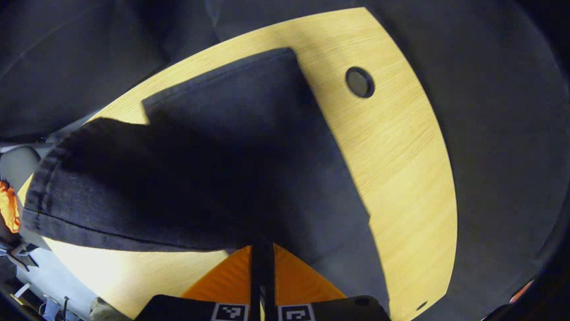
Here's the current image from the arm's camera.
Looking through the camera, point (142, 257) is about 256 millimetres away.
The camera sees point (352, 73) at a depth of 330 millimetres.
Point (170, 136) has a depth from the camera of 255 millimetres.
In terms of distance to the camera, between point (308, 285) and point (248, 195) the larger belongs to point (248, 195).
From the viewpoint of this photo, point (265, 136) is 293 millimetres away.
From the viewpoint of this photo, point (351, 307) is 67 millimetres away.
